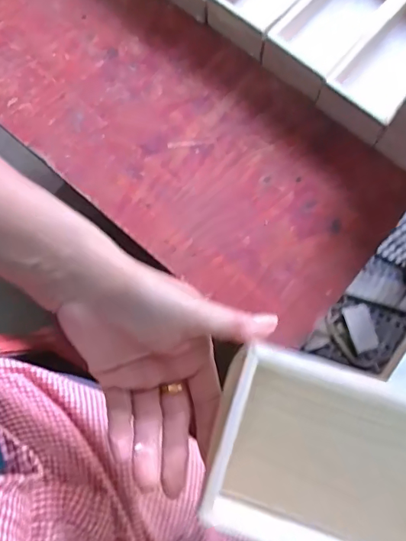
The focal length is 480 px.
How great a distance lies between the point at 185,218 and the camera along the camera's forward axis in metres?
0.63

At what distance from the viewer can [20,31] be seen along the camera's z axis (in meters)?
0.71

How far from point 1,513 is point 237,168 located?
53.3 cm

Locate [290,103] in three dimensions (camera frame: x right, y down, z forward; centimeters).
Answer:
(12.5, -24.0, 66.8)

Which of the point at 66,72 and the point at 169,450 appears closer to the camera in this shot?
the point at 169,450

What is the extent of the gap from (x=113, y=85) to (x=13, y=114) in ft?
0.48

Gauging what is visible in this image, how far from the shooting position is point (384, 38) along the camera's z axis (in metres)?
0.67

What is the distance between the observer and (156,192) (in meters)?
0.64

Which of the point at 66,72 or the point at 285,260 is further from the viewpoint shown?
the point at 66,72

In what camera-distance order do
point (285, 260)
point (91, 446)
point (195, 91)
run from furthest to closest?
1. point (195, 91)
2. point (285, 260)
3. point (91, 446)

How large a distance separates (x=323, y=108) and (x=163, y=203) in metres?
0.26

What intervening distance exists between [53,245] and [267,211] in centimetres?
38.3

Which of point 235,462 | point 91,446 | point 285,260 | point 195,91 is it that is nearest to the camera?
point 235,462

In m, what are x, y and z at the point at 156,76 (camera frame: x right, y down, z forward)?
(-0.067, -0.280, 0.677)

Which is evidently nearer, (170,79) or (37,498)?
(37,498)

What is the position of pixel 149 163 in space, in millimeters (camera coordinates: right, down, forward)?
(-74, -146, 648)

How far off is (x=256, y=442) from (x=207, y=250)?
337 mm

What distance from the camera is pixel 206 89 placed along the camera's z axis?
682 millimetres

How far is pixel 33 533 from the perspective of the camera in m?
0.31

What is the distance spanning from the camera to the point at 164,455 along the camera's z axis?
1.024 feet

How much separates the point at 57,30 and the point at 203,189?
34.3 centimetres

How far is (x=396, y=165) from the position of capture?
0.64 meters

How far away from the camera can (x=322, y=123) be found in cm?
65.5
